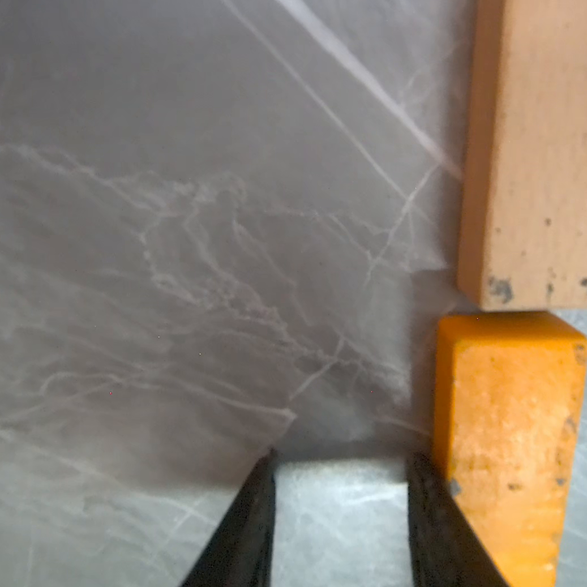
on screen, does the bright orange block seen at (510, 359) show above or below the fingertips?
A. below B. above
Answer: B.
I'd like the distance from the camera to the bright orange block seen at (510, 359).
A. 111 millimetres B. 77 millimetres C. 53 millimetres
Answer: B.
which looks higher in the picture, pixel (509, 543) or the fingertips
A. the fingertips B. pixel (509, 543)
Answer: A.
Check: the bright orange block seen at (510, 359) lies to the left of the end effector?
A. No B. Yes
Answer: A.
